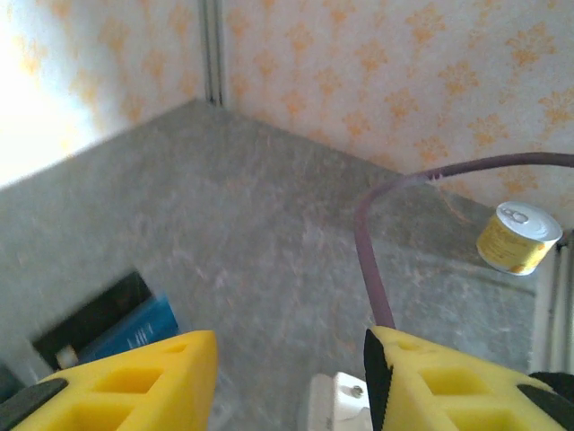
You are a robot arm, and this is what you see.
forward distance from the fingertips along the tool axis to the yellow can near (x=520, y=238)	12.0 in
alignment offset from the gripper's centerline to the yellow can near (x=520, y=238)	right 11.1 in, down 5.4 in
